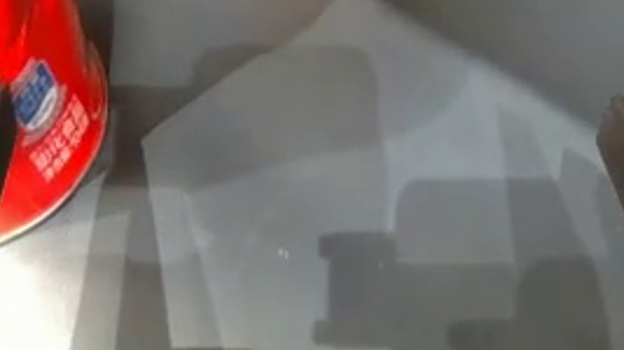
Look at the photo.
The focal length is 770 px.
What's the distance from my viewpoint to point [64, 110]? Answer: Around 155 millimetres.
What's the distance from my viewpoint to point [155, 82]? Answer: Around 192 millimetres.
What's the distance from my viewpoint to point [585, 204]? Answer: Around 188 millimetres.
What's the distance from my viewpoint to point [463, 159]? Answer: Around 191 millimetres.
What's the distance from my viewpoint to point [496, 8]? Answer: Around 206 millimetres.
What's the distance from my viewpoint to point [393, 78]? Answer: Around 197 millimetres.
